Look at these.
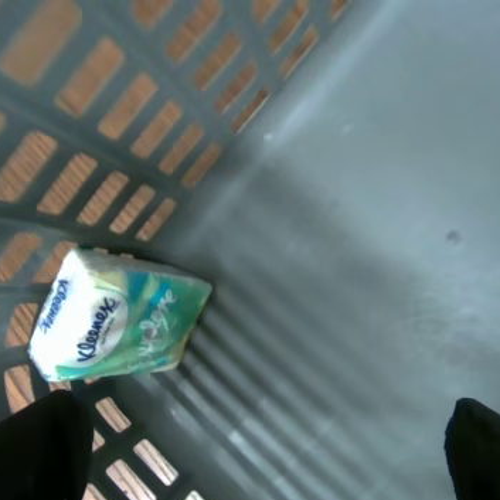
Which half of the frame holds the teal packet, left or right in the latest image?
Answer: left
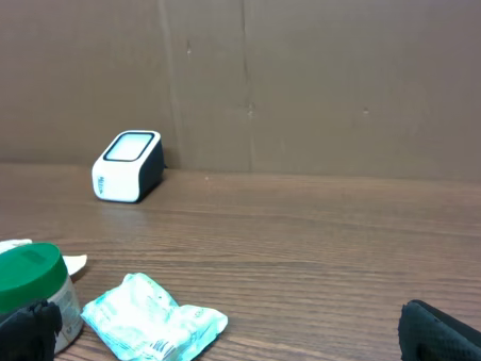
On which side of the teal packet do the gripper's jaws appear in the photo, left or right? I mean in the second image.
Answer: right
